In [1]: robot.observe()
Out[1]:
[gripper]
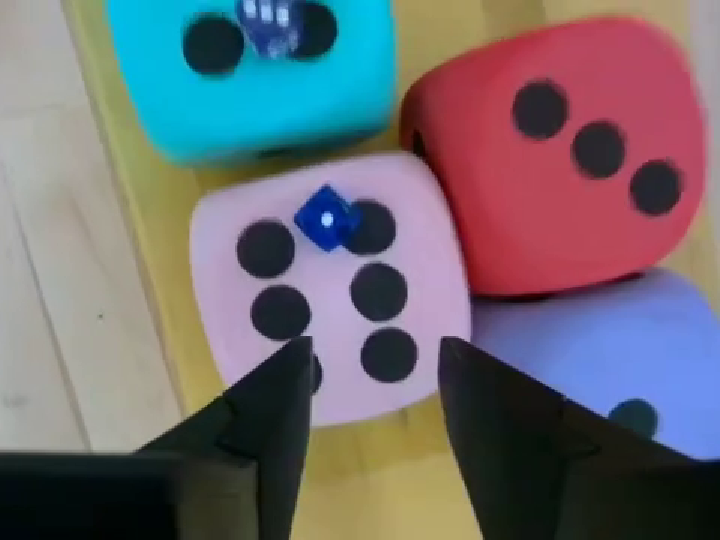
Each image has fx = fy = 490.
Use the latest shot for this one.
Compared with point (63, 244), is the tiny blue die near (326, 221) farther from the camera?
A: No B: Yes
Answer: A
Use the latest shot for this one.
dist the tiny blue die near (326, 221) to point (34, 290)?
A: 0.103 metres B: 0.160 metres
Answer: B
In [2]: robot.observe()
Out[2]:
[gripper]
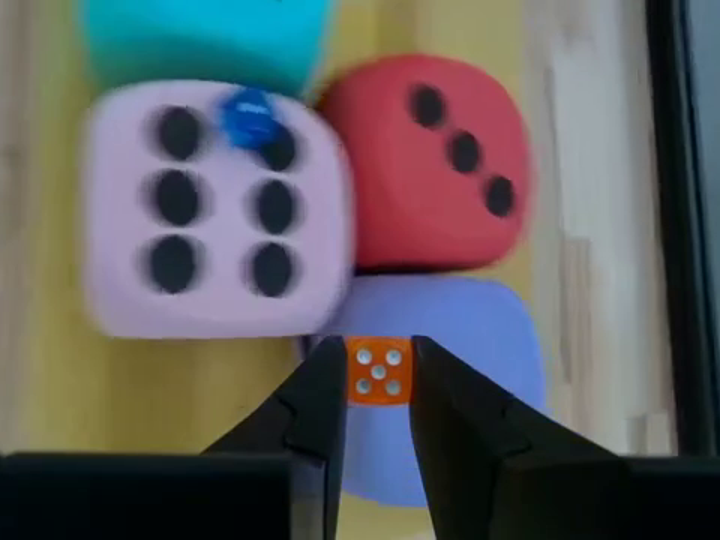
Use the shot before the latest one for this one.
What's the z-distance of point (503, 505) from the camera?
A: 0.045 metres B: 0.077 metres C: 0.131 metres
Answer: B
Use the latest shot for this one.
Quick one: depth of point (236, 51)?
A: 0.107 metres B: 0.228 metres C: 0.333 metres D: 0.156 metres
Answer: D
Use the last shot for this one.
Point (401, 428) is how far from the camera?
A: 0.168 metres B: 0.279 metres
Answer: A
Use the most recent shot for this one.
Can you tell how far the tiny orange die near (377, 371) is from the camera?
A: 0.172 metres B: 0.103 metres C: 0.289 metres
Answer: B
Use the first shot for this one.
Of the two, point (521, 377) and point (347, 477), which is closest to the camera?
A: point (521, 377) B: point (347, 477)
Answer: A
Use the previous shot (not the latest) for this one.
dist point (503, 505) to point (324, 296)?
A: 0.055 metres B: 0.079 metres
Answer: B
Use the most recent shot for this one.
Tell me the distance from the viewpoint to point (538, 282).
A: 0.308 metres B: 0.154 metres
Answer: A
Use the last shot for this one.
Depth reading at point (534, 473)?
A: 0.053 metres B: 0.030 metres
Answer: A
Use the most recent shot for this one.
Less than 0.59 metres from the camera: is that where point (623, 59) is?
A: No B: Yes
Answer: B
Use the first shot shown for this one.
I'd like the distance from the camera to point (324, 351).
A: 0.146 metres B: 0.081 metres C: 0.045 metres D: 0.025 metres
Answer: A
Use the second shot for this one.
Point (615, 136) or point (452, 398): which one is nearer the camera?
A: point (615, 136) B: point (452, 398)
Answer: B
